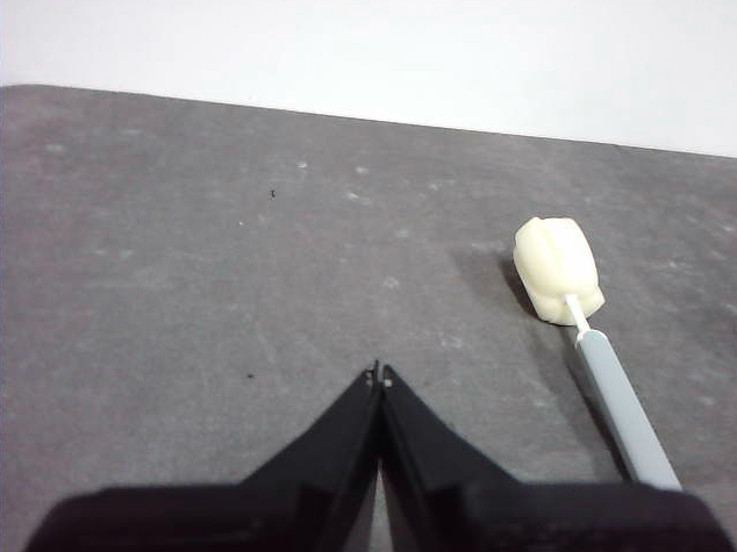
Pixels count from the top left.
Input: What's nearer the camera in this picture, pixel (424, 454) or the cup brush at (608, 393)?
A) the cup brush at (608, 393)
B) pixel (424, 454)
Output: B) pixel (424, 454)
Input: whats closer to the camera pixel (526, 80) or pixel (569, 259)
A) pixel (526, 80)
B) pixel (569, 259)
Output: B) pixel (569, 259)
Input: Which of pixel (625, 31) and pixel (134, 214) is the camera farther from?
A) pixel (625, 31)
B) pixel (134, 214)
Output: A) pixel (625, 31)
Input: How far is pixel (85, 41) from where the picture was taken?
A) 64.4 centimeters
B) 34.5 centimeters
Output: A) 64.4 centimeters
Input: From where this photo was taken, how far away is pixel (36, 328)?
A) 18.5 centimeters
B) 30.0 centimeters
C) 11.4 centimeters
Output: B) 30.0 centimeters
